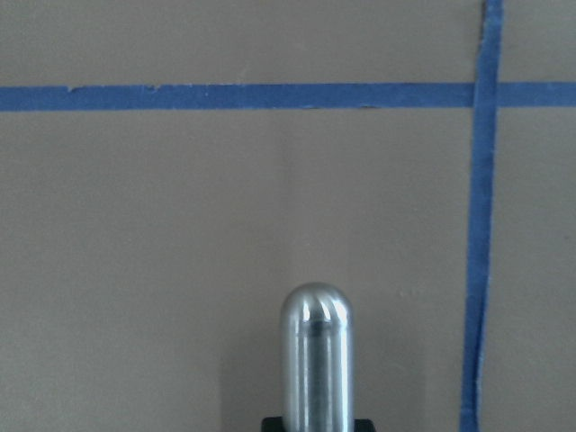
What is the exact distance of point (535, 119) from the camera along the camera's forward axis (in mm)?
171

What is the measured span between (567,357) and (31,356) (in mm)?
234

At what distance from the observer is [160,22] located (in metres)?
0.165

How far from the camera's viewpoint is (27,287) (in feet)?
0.579

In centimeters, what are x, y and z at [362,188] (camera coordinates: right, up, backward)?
(3.1, 1.2, -17.4)

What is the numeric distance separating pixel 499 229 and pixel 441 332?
1.97 inches

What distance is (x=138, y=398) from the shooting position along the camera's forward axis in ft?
0.599

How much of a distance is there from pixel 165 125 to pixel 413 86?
0.102m

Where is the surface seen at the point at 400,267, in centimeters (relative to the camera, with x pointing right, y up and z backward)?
(4.8, -2.1, -17.7)

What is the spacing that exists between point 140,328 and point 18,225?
0.217 feet

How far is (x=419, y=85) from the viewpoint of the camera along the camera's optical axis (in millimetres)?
169

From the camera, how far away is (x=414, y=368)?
7.19 inches

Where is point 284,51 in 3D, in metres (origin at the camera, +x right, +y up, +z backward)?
(-0.001, 0.067, -0.167)

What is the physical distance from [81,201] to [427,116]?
14.6 cm

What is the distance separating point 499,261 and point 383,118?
0.078 metres

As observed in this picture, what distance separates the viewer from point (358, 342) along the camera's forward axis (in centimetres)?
18.1

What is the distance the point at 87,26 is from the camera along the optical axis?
165 millimetres

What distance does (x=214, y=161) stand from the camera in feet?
0.563
